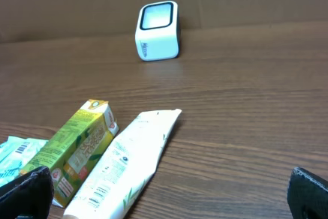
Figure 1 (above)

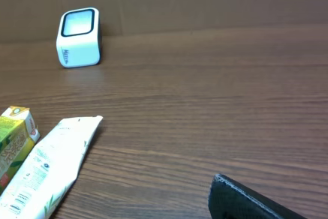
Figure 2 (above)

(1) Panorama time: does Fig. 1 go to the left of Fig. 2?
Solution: Yes.
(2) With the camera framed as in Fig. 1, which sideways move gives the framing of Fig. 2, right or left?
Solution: Right.
